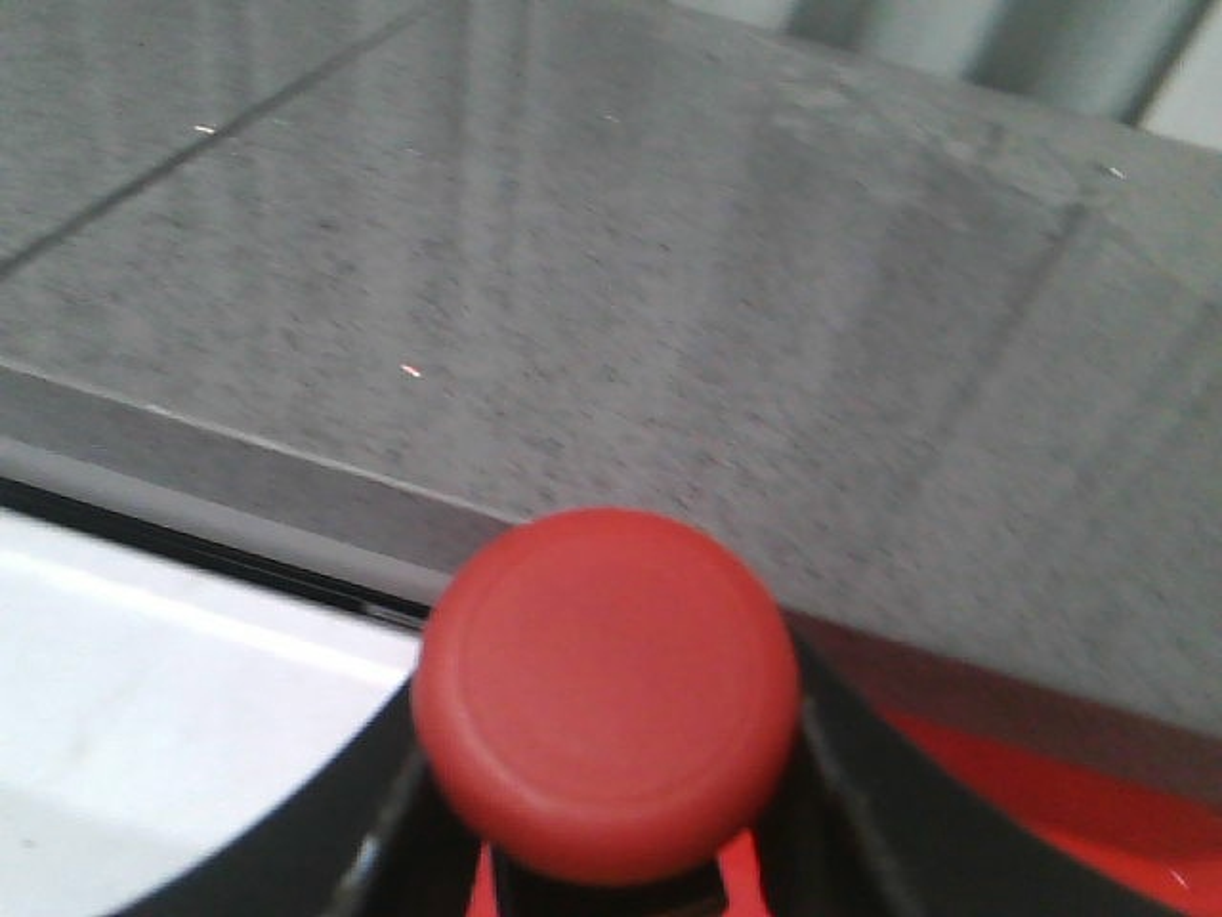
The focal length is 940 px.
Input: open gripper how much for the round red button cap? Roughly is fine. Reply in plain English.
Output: Maybe 3 centimeters.
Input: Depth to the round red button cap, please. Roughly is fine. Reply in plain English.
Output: The depth is 8 centimeters.
